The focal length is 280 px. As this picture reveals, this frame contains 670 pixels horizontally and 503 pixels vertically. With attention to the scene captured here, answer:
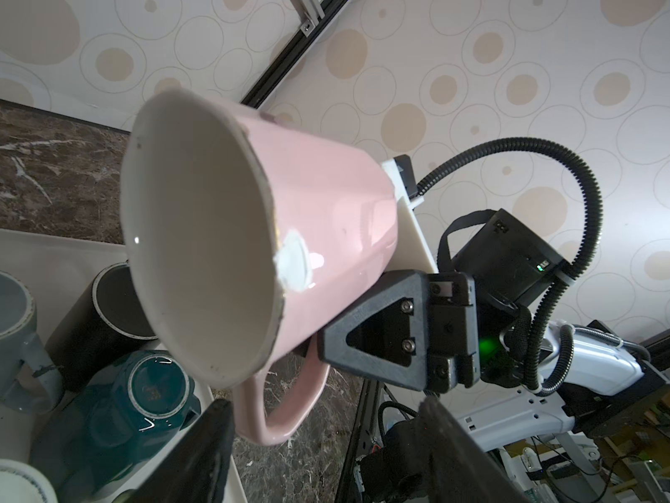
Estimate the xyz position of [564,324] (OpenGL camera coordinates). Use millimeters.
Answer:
(266, -79, -337)

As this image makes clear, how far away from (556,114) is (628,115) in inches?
4.91

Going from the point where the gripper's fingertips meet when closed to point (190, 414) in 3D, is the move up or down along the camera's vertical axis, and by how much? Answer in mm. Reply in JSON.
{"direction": "down", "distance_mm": 98}

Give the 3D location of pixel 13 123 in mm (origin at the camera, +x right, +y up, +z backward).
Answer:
(-434, 161, -361)

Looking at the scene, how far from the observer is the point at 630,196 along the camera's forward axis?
24.08 inches

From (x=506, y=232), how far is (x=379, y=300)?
5.20 inches

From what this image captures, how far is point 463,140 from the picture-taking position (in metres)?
0.67

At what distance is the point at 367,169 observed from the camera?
0.405 feet

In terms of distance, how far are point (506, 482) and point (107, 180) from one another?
1.857 feet

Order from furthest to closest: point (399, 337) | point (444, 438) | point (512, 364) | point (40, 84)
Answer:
point (40, 84)
point (512, 364)
point (399, 337)
point (444, 438)

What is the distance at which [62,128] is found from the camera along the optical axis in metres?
0.42

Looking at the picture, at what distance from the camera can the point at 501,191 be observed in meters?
0.66

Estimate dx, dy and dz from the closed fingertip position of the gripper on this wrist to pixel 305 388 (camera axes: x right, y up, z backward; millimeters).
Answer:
(-9, -10, -39)

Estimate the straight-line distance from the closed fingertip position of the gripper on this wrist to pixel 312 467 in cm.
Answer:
42.5

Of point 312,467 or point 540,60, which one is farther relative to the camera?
point 540,60

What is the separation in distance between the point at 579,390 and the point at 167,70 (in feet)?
2.78

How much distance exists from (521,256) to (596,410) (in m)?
0.32

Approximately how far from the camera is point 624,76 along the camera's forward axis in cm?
58.6

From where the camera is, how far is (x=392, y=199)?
0.456ft

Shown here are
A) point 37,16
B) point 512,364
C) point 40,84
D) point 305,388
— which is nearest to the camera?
point 305,388

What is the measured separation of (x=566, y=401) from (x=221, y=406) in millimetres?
495

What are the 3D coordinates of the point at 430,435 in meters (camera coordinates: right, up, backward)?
(0.028, -0.050, -0.084)

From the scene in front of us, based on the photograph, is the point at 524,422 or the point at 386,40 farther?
the point at 386,40

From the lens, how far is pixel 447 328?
0.585 feet

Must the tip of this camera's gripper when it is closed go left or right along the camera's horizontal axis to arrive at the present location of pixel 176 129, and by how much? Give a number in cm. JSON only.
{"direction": "left", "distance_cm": 4.5}

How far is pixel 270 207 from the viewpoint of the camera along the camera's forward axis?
0.210 ft
